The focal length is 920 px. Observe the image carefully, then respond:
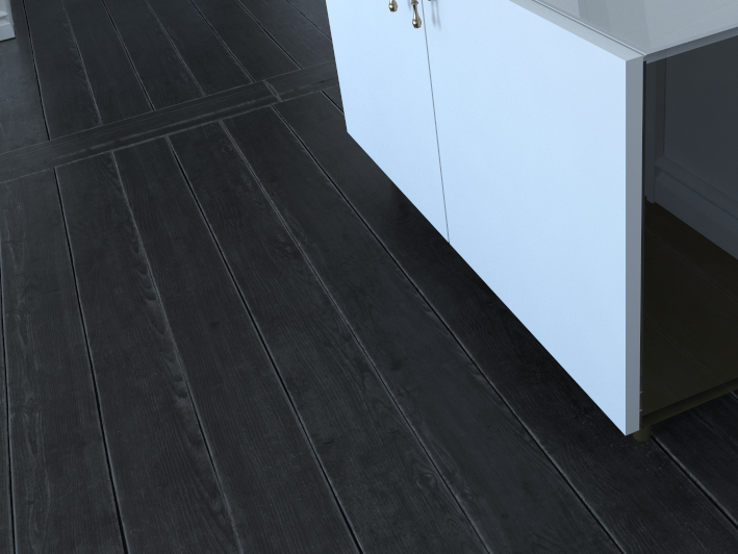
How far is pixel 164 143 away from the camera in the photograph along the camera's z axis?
273cm

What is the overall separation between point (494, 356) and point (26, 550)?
88 cm

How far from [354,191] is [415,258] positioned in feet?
1.18

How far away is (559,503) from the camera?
1491mm

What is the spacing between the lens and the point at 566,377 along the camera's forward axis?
1.71 m

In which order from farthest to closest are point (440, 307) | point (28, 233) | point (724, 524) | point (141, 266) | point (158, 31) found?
point (158, 31), point (28, 233), point (141, 266), point (440, 307), point (724, 524)

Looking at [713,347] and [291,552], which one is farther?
[713,347]

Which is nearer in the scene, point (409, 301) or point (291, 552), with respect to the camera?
point (291, 552)

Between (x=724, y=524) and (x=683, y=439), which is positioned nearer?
(x=724, y=524)

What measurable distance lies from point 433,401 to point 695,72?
799cm

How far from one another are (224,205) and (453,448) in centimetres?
104

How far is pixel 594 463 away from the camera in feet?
5.06

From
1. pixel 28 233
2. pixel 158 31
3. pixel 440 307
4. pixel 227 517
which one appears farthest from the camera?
pixel 158 31

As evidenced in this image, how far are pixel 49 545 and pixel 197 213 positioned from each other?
3.30ft

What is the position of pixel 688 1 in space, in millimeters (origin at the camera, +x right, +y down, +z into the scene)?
(2710, -2327, 7636)

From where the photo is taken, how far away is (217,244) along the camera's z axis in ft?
7.42

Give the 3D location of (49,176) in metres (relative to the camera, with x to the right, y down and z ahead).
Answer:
(-0.94, -0.29, 2.65)

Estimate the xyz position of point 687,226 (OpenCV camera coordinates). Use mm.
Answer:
(3077, -496, 8966)

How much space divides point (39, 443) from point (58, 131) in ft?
4.73

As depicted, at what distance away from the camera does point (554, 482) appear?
1525mm

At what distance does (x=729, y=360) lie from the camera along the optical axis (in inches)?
353

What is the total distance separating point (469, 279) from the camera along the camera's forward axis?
198 centimetres

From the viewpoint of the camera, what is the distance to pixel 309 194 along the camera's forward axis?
7.77 ft
